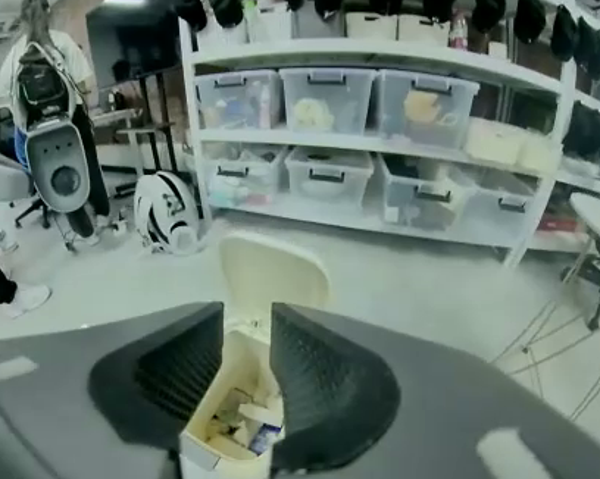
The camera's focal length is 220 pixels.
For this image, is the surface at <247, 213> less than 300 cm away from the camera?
Yes
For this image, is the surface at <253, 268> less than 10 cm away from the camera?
No
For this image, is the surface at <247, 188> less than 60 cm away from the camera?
No
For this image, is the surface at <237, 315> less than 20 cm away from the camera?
No
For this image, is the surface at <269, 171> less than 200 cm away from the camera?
Yes
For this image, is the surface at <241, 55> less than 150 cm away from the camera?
Yes
